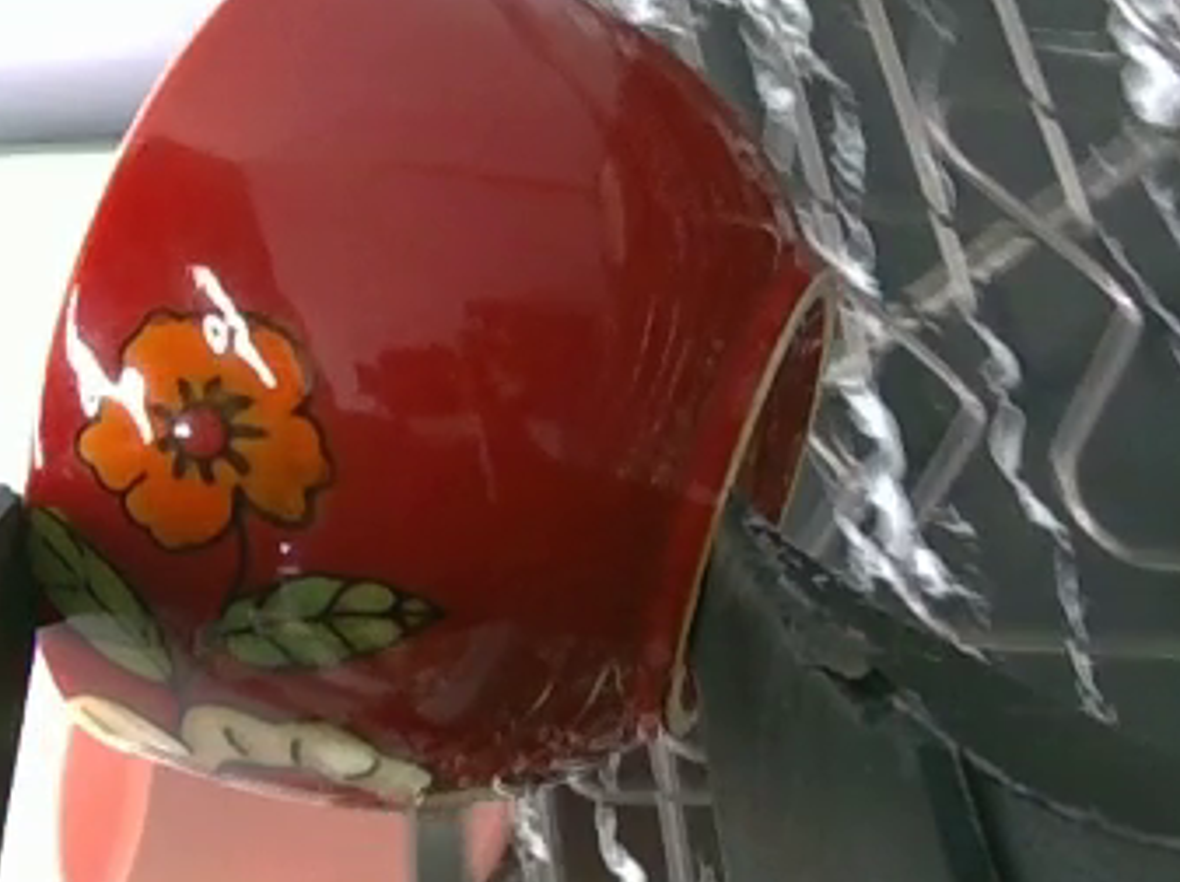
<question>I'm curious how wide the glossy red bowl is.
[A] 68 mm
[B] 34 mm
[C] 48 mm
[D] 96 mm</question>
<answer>A</answer>
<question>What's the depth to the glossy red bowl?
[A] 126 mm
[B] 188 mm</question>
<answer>A</answer>
